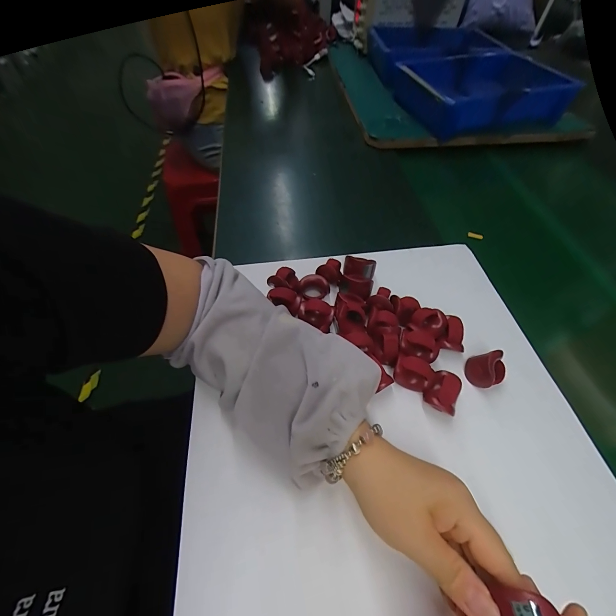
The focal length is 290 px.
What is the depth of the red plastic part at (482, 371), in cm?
29.4
